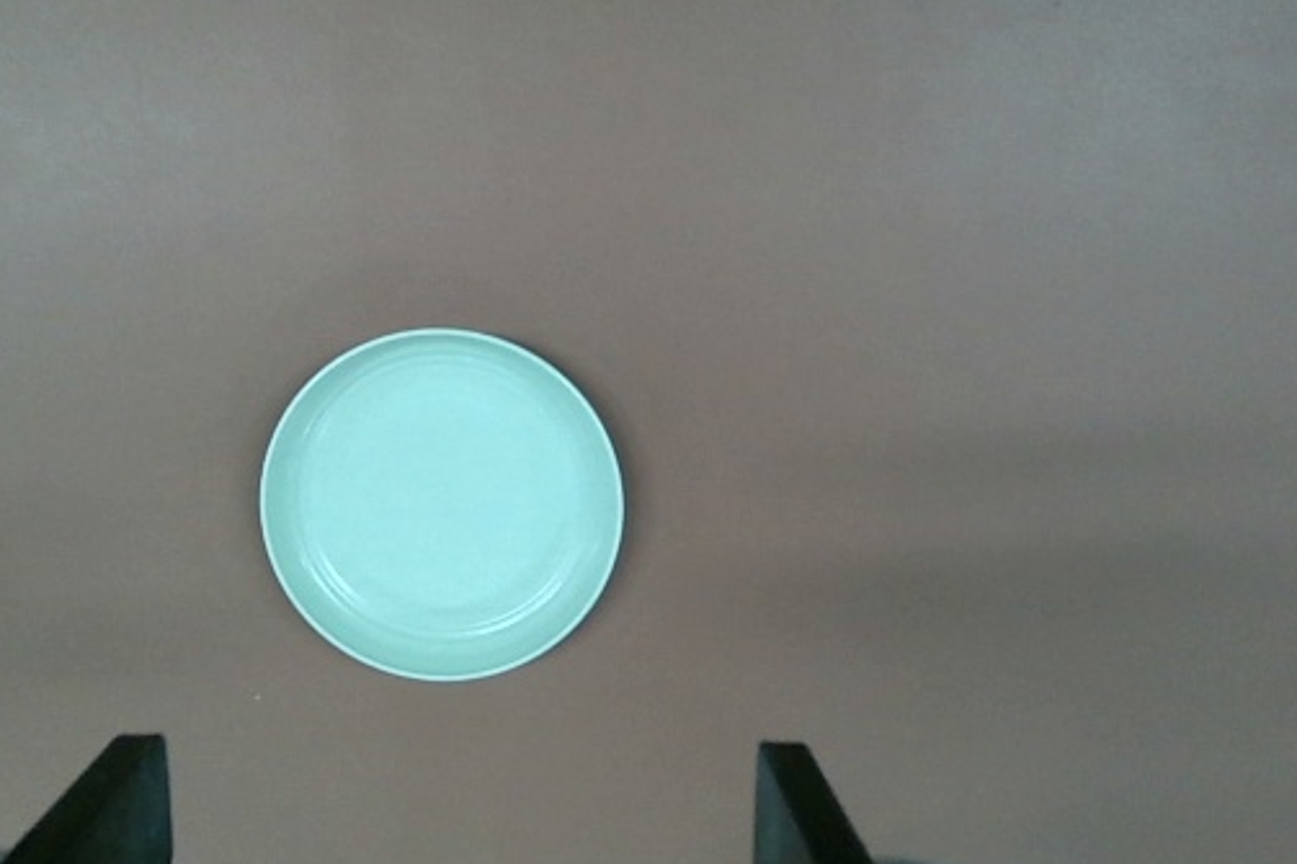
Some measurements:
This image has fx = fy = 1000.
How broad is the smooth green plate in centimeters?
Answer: Approximately 19.8cm.
